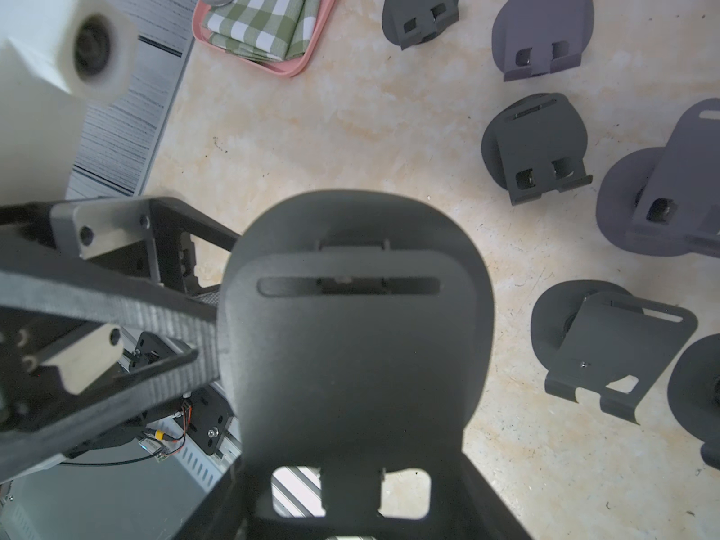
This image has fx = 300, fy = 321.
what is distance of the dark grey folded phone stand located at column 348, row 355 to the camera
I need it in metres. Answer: In camera coordinates, the dark grey folded phone stand located at column 348, row 355 has a depth of 0.067 m.
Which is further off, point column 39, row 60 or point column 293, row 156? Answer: In terms of distance to the camera, between point column 39, row 60 and point column 293, row 156 the larger belongs to point column 293, row 156.
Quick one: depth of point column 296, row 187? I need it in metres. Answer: Relative to the camera, point column 296, row 187 sits at a depth of 0.383 m.
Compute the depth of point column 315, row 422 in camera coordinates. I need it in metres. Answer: The range from the camera to point column 315, row 422 is 0.070 m.
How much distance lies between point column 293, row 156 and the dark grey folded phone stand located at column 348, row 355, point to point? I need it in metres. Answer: From point column 293, row 156 to the dark grey folded phone stand located at column 348, row 355 it is 0.365 m.
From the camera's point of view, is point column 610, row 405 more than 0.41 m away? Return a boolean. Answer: false
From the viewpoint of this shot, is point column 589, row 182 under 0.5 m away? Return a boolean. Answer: true
